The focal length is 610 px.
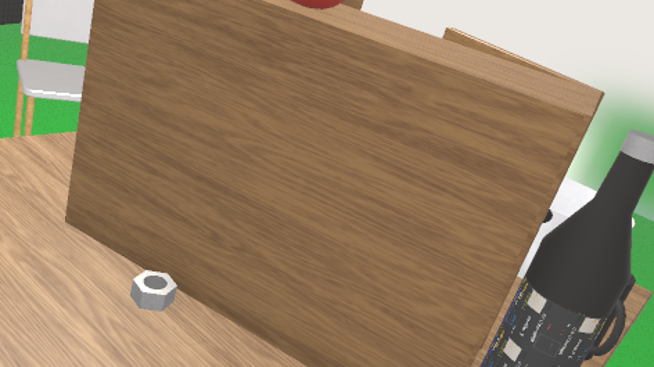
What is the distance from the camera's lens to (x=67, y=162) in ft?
2.737

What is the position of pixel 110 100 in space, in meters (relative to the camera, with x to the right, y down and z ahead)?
(-0.225, -0.086, 0.626)

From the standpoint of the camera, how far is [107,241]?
2.222ft

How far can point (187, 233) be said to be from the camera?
62.3cm

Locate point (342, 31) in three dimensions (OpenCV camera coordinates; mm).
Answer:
(13, -124, 501)

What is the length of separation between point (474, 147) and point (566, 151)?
6.4cm

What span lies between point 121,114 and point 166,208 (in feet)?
0.355

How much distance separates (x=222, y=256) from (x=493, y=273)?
26.4 cm

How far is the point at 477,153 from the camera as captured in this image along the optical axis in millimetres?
479

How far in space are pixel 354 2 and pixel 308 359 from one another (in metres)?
0.487

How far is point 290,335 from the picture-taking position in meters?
0.597

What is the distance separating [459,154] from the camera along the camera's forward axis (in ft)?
1.591

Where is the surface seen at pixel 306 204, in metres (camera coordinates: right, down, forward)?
(-0.018, 0.019, 0.554)

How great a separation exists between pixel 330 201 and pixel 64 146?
517 millimetres

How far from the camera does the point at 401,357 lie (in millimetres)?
550

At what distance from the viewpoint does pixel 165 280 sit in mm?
621

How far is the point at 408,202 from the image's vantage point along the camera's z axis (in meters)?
0.512
